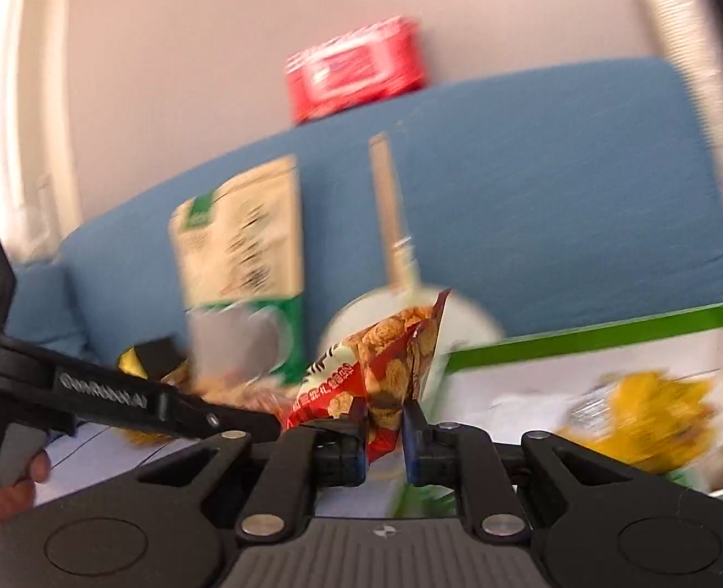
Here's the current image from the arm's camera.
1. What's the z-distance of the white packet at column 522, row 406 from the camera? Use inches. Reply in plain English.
Approximately 10.1 inches.
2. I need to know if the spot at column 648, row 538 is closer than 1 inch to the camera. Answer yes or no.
No
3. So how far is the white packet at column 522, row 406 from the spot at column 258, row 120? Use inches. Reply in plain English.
19.5 inches or so.
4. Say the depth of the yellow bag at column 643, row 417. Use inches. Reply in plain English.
Roughly 6.6 inches.
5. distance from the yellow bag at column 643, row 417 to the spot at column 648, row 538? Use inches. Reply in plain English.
6.5 inches or so.
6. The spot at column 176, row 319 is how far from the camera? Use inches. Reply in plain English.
I'd say 20.6 inches.
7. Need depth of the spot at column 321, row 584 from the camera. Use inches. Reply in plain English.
About 1.7 inches from the camera.
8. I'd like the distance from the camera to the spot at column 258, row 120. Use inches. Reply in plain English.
Somewhere near 20.8 inches.
